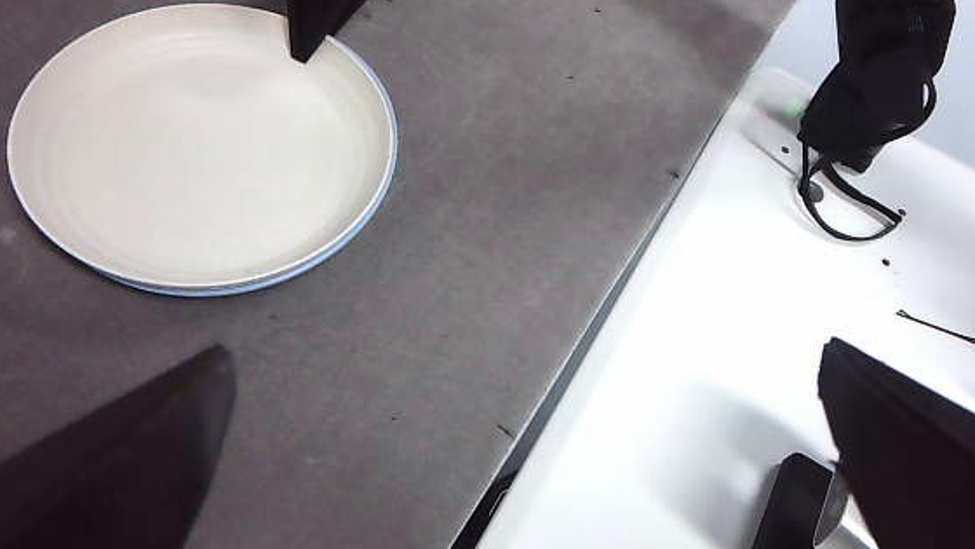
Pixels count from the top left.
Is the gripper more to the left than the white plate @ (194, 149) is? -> no
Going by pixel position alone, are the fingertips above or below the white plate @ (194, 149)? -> below
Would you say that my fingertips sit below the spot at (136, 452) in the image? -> no
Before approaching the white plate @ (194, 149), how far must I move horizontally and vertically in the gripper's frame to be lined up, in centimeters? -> left 20.7 centimetres; down 8.5 centimetres
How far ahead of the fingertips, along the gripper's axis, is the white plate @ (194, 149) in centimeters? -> 35.5 centimetres
